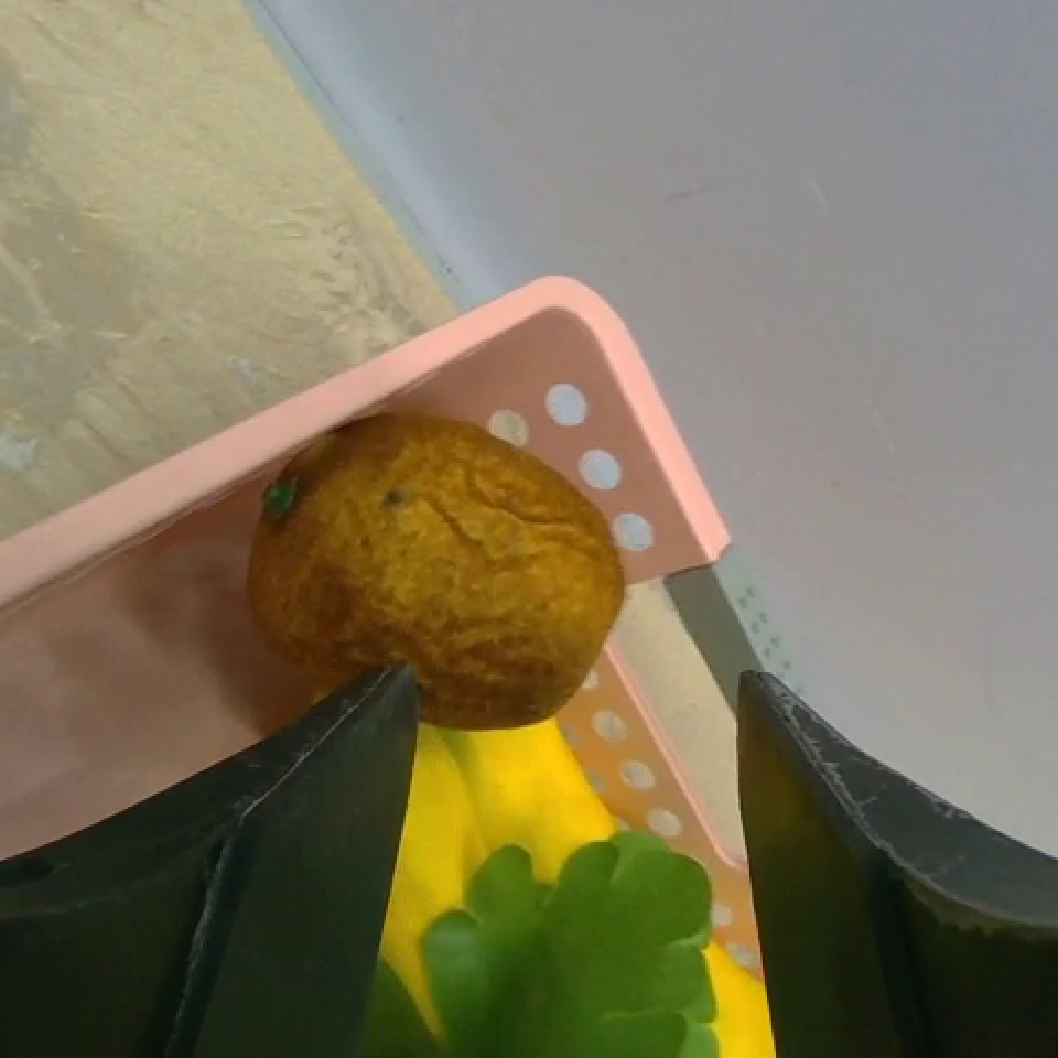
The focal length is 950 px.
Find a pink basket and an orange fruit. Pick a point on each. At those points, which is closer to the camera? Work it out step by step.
Pink basket: pixel (556, 364), depth ~ 18.5 cm
Orange fruit: pixel (435, 574), depth ~ 15.0 cm
Depths: 15.0 < 18.5
Closer to the camera: orange fruit
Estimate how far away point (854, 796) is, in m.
0.093
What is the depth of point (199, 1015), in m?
0.072
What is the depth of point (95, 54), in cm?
20.5
